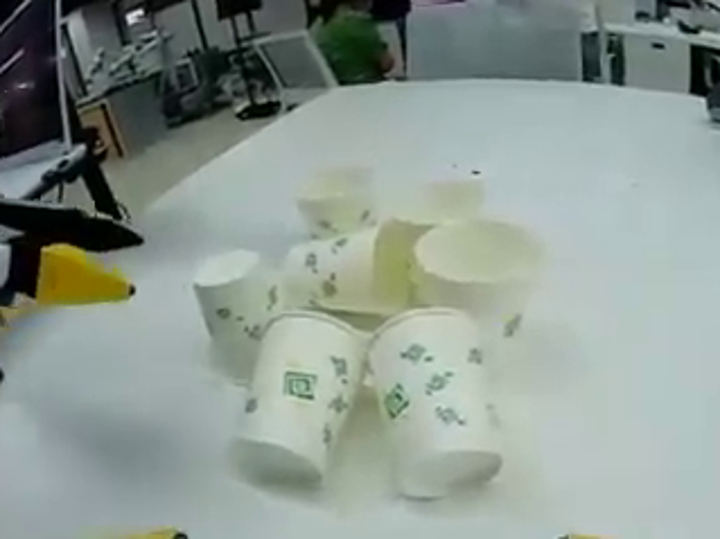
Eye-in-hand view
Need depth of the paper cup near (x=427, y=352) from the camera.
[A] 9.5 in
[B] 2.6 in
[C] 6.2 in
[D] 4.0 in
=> [A] 9.5 in
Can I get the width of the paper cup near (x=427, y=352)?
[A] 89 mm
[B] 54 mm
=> [B] 54 mm
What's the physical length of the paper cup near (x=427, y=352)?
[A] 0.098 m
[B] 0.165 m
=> [A] 0.098 m
